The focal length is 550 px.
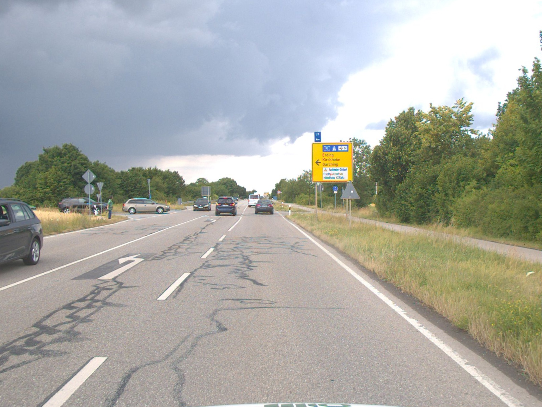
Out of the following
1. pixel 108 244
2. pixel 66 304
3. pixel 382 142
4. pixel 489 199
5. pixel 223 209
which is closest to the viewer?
pixel 66 304

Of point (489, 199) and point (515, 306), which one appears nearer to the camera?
point (515, 306)

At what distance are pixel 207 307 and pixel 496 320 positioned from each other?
384 centimetres

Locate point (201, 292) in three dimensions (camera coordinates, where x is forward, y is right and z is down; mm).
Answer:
(8952, -1144, 1383)

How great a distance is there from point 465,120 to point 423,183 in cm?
537

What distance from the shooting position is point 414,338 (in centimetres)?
611

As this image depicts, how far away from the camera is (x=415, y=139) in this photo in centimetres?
4143

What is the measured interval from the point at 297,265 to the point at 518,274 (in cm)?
496

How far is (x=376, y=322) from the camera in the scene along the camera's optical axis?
267 inches

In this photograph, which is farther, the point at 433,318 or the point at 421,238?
the point at 421,238

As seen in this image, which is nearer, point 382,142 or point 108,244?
point 108,244

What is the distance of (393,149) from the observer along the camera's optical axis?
136ft

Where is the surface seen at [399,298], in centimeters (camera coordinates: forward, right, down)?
(855, 202, 142)

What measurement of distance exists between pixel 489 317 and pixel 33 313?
18.6 ft

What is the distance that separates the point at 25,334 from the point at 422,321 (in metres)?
4.68

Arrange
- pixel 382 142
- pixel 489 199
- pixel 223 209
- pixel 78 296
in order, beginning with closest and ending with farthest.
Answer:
1. pixel 78 296
2. pixel 489 199
3. pixel 382 142
4. pixel 223 209

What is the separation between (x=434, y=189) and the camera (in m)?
32.2

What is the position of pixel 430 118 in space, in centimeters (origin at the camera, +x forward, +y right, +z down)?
(3597, 1056, -538)

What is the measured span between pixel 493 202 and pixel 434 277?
17.8 m

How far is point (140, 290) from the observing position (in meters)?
9.02

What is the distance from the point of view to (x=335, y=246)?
1747cm

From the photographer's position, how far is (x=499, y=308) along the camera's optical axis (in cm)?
607

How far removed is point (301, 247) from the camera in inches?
667
